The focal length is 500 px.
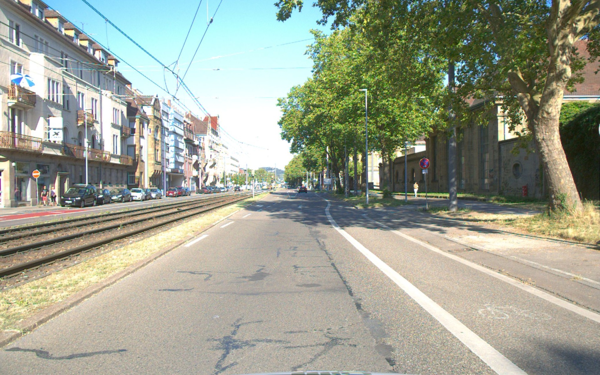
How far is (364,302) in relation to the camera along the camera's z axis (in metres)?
6.80

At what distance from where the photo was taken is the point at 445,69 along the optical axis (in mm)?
23025

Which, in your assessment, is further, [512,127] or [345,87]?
[345,87]

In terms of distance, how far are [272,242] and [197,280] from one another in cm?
602

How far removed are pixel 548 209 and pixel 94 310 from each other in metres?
14.8

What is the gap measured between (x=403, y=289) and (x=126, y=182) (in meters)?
67.9

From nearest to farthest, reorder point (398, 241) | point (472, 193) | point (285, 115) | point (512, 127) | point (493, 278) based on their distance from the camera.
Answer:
point (493, 278), point (398, 241), point (512, 127), point (472, 193), point (285, 115)

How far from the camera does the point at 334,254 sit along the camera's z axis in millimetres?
11646

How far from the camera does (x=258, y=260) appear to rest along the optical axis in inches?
419

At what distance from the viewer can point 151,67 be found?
2537 cm

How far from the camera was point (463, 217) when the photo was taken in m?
22.7

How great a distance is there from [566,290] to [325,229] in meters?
11.3

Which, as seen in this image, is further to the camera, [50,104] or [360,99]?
[50,104]

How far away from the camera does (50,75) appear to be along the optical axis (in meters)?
45.9

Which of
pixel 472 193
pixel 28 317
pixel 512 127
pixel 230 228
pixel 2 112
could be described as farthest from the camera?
pixel 472 193

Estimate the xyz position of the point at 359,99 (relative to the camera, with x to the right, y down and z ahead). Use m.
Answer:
(4.56, -6.75, 42.15)

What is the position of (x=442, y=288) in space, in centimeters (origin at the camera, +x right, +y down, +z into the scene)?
(214, 154, 783)

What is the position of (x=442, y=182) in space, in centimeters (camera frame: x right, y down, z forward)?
(1588, -26, 5844)

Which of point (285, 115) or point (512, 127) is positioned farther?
point (285, 115)

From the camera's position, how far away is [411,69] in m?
22.7

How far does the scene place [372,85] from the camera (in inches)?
1593

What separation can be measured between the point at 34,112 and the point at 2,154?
5.84 meters

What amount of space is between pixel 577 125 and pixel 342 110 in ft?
61.0
